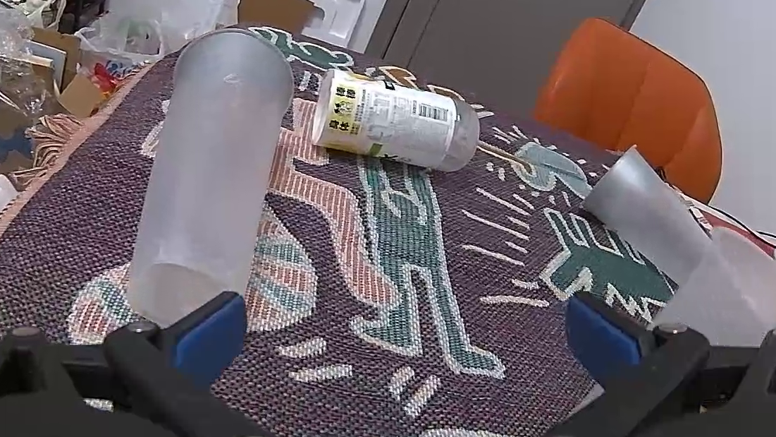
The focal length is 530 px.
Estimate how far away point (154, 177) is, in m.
0.244
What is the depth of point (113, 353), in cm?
8.1
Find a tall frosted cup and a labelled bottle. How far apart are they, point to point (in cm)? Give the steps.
Tall frosted cup: at (210, 182), depth ≈ 24.9 cm
Labelled bottle: at (397, 129), depth ≈ 40.6 cm
Offset in the image plane ≈ 9.7 cm
Depth offset = 40.6 - 24.9 = 15.7 cm
Straight-line distance = √(offset in the image plane² + depth offset²) = √(9.7² + 15.7²) = 18.5 cm
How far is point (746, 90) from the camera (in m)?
1.252
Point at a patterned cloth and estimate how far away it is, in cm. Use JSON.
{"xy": [414, 281], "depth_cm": 33.7}
